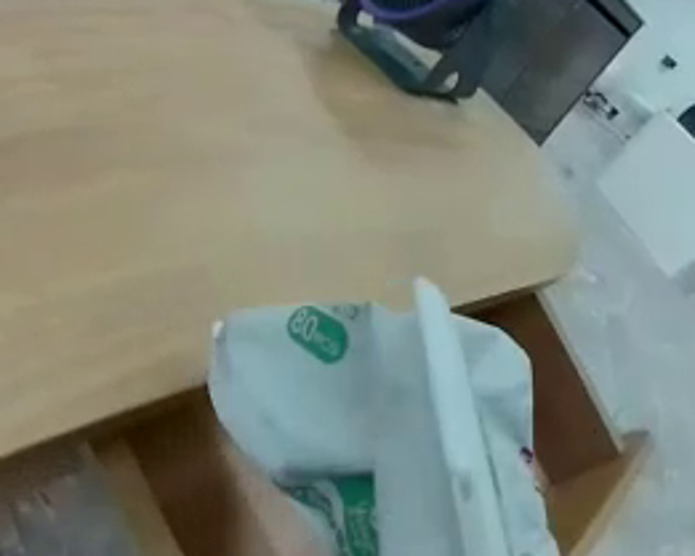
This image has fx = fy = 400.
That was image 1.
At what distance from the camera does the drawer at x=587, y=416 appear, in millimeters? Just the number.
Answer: 291
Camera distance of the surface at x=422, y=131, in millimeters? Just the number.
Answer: 339
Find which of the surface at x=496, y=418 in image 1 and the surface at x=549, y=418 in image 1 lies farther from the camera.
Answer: surface at x=549, y=418 in image 1
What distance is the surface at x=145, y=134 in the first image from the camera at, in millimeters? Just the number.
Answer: 214
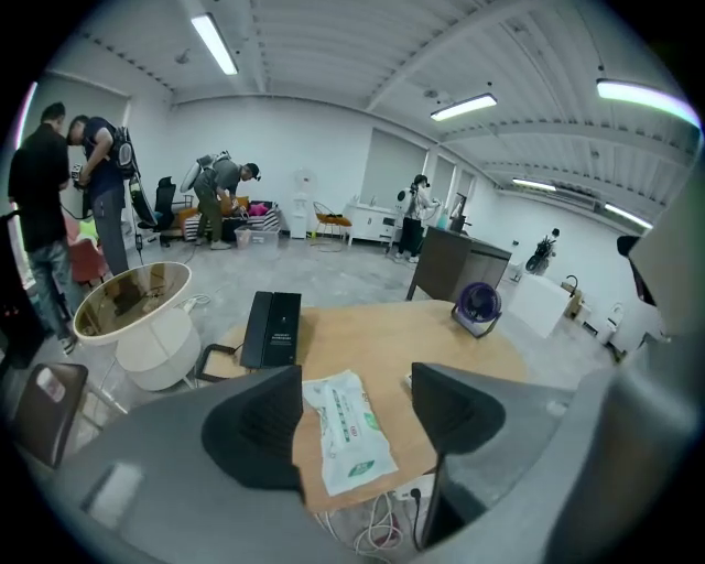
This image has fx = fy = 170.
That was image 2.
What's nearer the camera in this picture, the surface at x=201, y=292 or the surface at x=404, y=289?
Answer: surface at x=201, y=292
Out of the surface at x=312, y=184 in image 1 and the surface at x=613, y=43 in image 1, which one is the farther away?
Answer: surface at x=613, y=43 in image 1
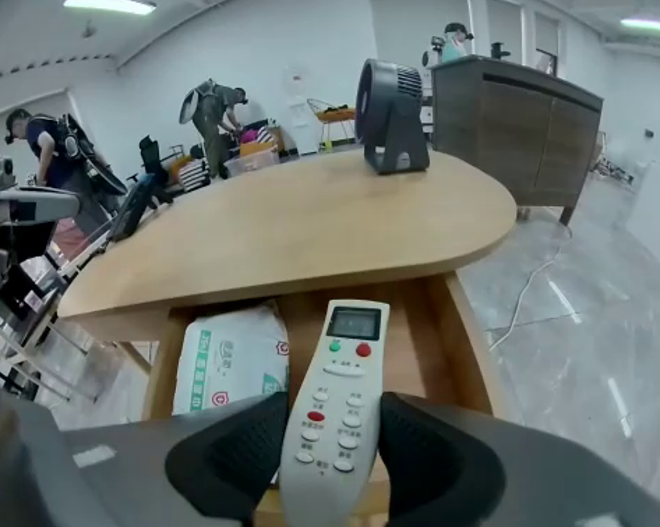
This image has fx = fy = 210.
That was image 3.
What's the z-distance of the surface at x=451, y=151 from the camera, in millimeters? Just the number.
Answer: 891
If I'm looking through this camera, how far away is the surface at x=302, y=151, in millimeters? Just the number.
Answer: 2988
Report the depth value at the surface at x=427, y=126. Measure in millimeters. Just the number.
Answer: 2485
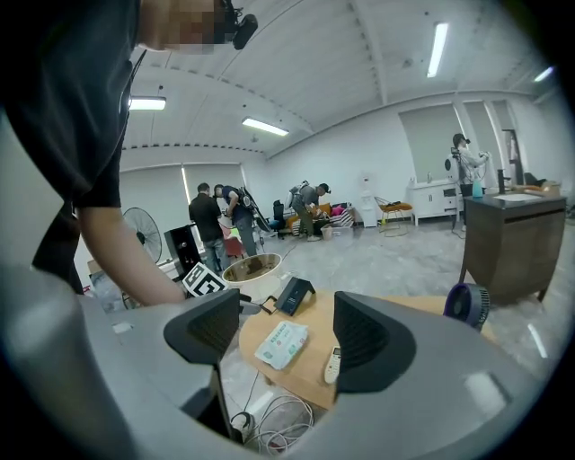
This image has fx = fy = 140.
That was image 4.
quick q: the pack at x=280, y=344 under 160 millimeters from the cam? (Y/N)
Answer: N
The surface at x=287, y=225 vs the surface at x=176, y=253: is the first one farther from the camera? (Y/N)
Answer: Y
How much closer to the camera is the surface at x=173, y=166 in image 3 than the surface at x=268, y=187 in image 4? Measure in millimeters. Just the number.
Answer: 1691
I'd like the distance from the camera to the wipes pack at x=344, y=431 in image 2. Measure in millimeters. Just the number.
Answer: 189
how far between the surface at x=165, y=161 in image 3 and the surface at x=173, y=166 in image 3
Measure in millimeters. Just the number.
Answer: 427
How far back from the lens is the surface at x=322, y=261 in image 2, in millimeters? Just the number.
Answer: 2126
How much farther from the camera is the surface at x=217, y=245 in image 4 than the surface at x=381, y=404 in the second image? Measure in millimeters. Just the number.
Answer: 1650
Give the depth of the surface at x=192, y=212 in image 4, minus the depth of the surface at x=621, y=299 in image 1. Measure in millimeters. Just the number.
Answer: 496
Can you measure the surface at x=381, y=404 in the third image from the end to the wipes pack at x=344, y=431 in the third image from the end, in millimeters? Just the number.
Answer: 123
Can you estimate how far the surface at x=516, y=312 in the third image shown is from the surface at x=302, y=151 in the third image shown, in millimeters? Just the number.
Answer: 3208
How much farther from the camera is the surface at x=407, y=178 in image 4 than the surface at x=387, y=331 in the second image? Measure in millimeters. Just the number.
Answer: 1769
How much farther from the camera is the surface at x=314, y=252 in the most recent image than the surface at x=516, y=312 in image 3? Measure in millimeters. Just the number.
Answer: 1845
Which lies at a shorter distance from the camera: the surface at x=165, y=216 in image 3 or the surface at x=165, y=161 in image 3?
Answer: surface at x=165, y=216 in image 3
